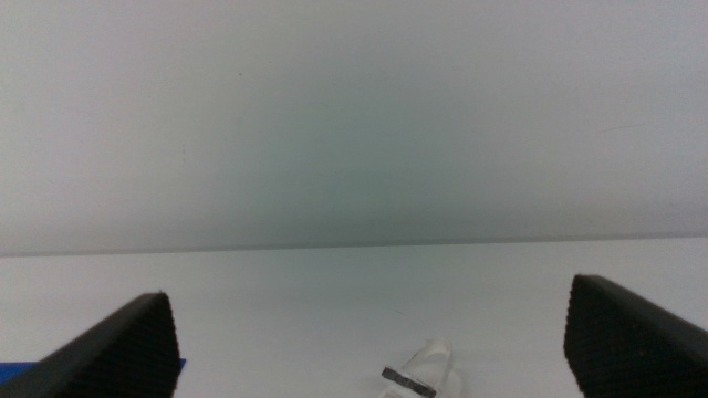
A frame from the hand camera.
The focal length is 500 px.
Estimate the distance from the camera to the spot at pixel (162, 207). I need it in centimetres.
About 65.2 cm.
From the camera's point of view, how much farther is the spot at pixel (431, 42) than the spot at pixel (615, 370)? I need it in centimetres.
About 47.6 cm.
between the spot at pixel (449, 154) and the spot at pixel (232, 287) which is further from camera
The spot at pixel (449, 154).
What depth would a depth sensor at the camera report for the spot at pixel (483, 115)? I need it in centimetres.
About 60.8 cm.
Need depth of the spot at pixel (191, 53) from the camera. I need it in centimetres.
About 57.9 cm.
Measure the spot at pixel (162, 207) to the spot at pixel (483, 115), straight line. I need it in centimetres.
About 42.4 cm.
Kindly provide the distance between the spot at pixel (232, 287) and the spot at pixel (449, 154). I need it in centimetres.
About 30.8 cm.
